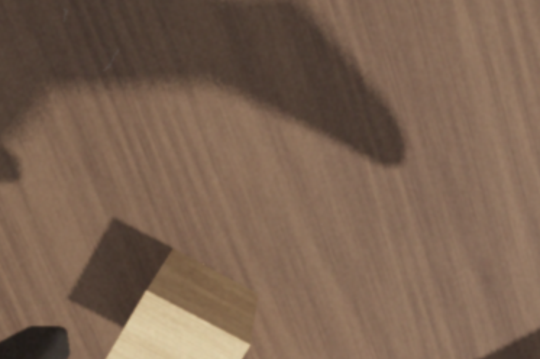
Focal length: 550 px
wrist-cam end effector alignment to the point at <261, 81>: 1.9 cm to the left, then 3.7 cm up
the cube located at <181, 338> lateral offset from the jaws: 3.4 cm to the left
in-plane offset from the tool axis to the point at <501, 65>: 4.2 cm to the right, then 4.1 cm up
the cube located at <181, 338> approach depth from fingertips: 2.6 cm
remaining gripper advance to the point at <236, 285>: 5.1 cm
the point at <236, 285> offset from gripper (L/R): 2.6 cm to the left
gripper advance to level with the point at <501, 65>: 5.9 cm
